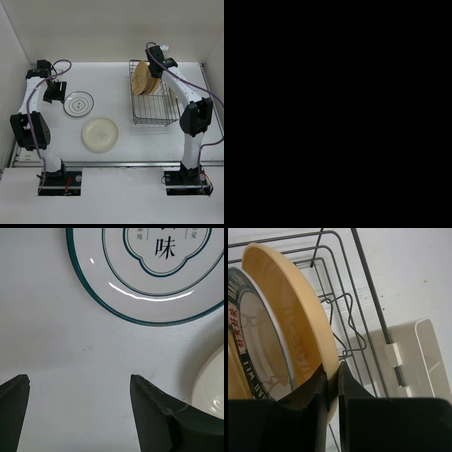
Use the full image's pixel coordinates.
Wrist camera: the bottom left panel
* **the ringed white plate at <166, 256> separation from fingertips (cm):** 15.8
